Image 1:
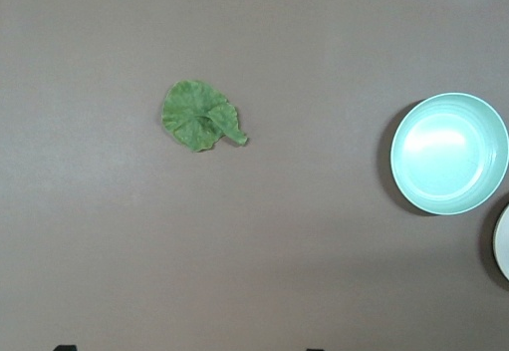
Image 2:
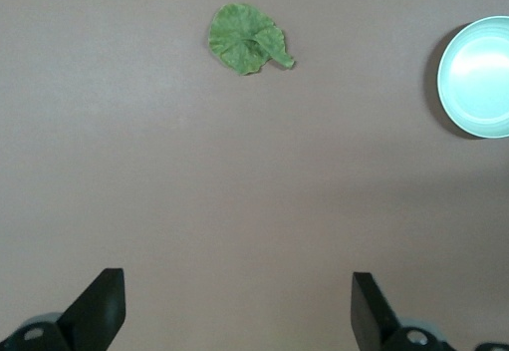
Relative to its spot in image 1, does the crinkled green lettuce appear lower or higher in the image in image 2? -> higher
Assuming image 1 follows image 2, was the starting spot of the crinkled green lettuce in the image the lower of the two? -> no
